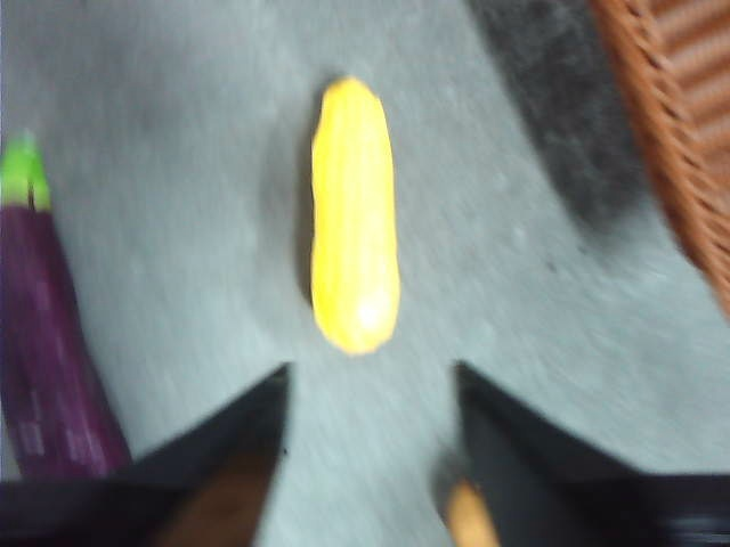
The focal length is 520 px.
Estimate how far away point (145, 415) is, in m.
0.25
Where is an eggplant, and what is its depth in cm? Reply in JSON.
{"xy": [51, 354], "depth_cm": 21.7}
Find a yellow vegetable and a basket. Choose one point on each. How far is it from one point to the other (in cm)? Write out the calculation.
Yellow vegetable: at (355, 218), depth ≈ 24.3 cm
Basket: at (679, 127), depth ≈ 25.5 cm
Difference across the image ≈ 16.5 cm
Depth difference = 25.5 − 24.3 = 1.2 cm
Distance = √(difference across the image² + depth difference²) = √(16.5² + 1.2²) = 16.5 cm
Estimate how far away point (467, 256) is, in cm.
30.6
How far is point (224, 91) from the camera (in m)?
0.28
